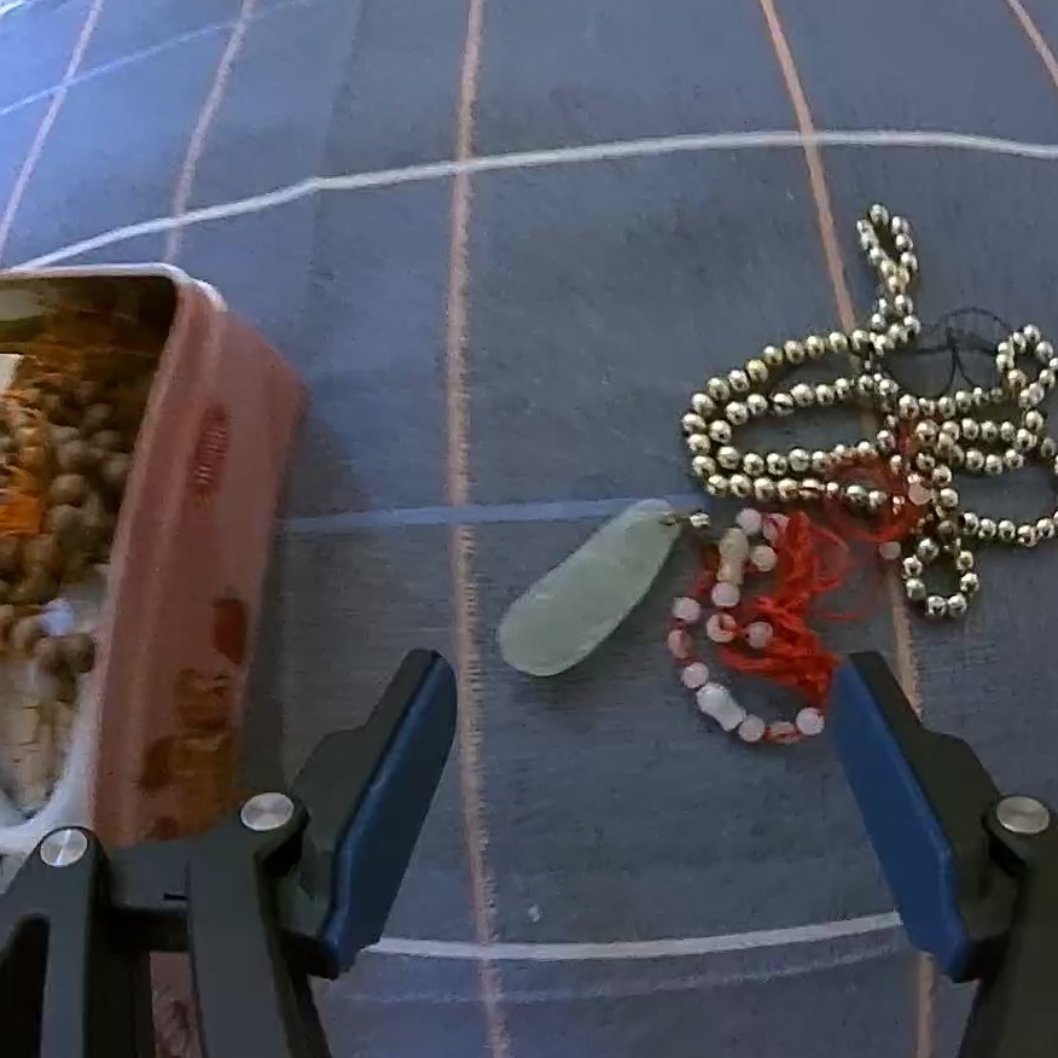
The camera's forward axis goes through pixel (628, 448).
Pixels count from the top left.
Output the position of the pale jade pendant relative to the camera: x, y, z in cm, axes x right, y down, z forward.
(-1.4, 2.7, 14.1)
